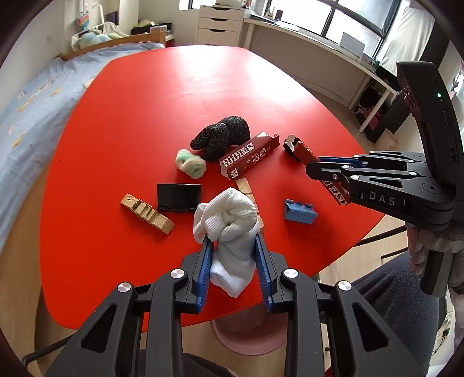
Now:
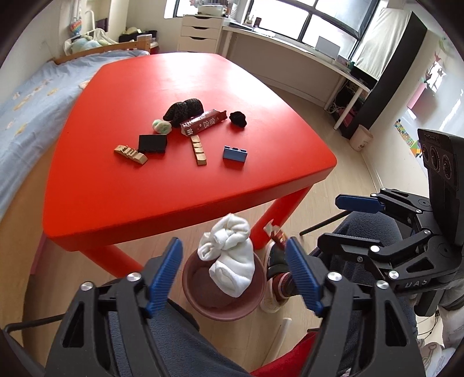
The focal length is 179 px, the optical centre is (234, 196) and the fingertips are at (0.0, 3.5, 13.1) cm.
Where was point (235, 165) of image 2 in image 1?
[300, 231]
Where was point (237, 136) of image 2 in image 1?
[296, 176]
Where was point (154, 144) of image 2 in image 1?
[183, 199]
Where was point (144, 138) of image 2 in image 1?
[166, 188]
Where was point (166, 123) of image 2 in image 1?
[199, 162]
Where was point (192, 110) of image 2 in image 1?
[236, 136]
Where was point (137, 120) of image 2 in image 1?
[153, 145]
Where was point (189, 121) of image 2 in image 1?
[233, 156]
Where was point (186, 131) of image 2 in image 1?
[229, 172]
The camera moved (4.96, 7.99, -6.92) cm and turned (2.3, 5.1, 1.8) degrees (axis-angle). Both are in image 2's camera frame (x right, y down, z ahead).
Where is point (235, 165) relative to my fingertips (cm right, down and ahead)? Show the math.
In image 1: (300, 231)
Lens distortion: small
Corrected for the turn = (300, 231) rotated by (-2.3, -5.1, -1.8) degrees = (284, 236)
Shift in y = 236 − 165 = 71 px
Pixels from centre = 236 − 196 = 40 px
Depth = (focal length × move down − pixels from centre × move ahead) ÷ shift = (179 × 7.99 − 40 × (-6.92)) ÷ 71 = (1430.21 − (-276.8)) ÷ 71 = 1707.01 ÷ 71 = 24.0 cm
Right of the camera = (x − centre x) × depth ÷ focal length = (235 − 234) × 24.0 ÷ 179 = 0.1 cm
Down from the camera = (y − centre y) × depth ÷ focal length = (165 − 196) × 24.0 ÷ 179 = -4.2 cm
Offset = (right, down, depth) − fingertips = (0.1, -4.2, 24.0) − (0.0, 3.5, 13.1) = (0.1, -7.7, 10.9) cm
Would closing now pinch that exact spot? no
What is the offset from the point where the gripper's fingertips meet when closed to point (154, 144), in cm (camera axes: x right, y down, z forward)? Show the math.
In image 1: (183, 199)
Lens distortion: too large to triangulate
Depth by eye ≈ 21.5 cm
Right of the camera ≈ -10.6 cm
Down from the camera ≈ -7.0 cm
Offset = (right, down, depth) − fingertips = (-10.6, -7.0, 21.5) − (0.0, 3.5, 13.1) = (-10.6, -10.5, 8.4) cm
Would closing now pinch that exact spot? no
